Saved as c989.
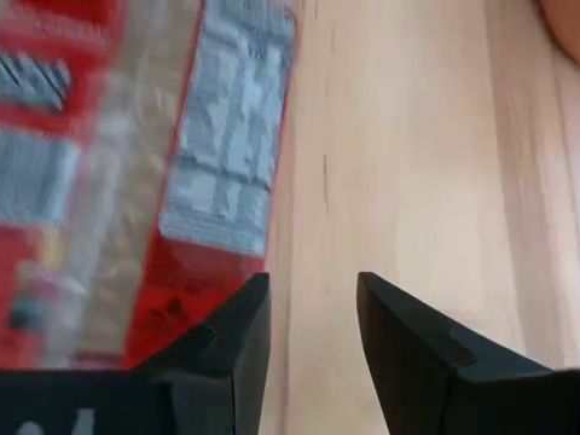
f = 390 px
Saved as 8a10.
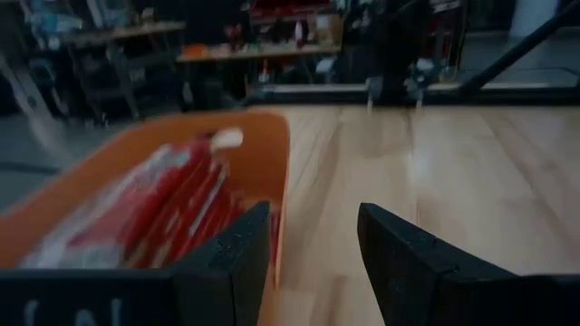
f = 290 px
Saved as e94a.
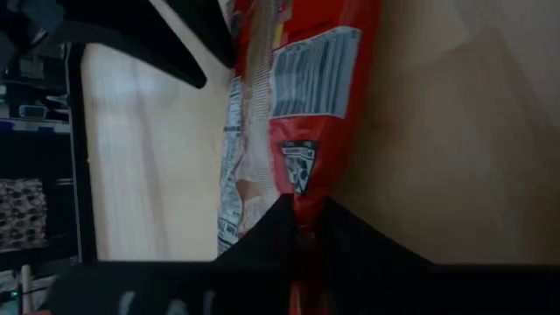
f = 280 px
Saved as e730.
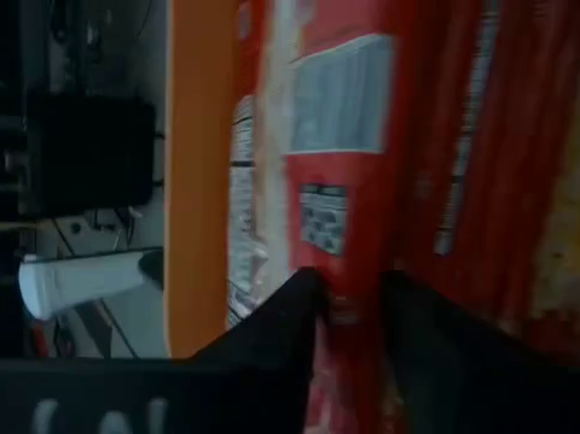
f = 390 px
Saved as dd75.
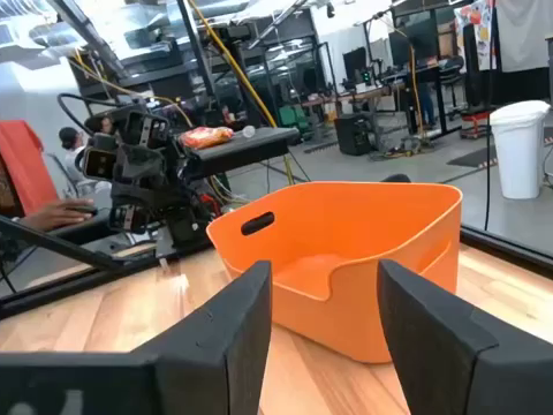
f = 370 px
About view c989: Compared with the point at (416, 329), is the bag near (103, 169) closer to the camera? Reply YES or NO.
NO
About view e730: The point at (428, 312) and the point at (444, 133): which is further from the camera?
The point at (444, 133)
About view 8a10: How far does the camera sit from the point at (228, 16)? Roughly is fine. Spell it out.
One hundred thirty-two inches
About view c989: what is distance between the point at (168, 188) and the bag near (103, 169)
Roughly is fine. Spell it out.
One inch
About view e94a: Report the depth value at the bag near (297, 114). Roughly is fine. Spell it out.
Four inches
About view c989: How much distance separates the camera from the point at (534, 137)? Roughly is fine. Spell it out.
Eight inches
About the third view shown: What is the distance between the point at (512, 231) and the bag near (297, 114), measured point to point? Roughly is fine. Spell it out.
Three inches
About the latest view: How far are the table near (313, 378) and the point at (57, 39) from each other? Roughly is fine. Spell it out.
Two hundred twenty inches
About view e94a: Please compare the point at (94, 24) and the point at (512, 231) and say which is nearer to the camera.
The point at (512, 231)
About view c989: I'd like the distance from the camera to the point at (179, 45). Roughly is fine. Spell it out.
Six inches
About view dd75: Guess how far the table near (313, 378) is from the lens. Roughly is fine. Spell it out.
Thirteen inches
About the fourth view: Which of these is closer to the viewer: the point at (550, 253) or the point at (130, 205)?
The point at (550, 253)
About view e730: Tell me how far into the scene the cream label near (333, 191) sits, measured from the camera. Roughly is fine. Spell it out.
Four inches
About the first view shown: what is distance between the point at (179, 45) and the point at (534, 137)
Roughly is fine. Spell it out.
Seven inches
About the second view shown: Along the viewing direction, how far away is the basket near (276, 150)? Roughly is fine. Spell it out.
Fourteen inches
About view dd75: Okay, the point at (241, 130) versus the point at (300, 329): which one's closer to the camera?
The point at (300, 329)
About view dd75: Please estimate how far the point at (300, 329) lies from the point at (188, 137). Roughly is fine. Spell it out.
Thirty-six inches
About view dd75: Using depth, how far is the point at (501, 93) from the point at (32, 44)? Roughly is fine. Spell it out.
Two hundred nineteen inches
